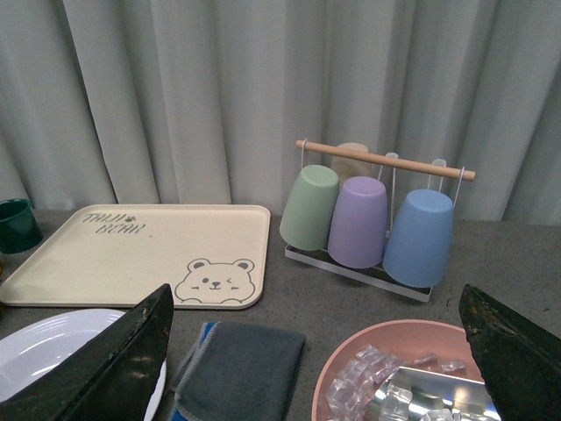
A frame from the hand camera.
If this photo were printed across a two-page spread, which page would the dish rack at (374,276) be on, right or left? right
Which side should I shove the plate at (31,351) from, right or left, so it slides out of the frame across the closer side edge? right
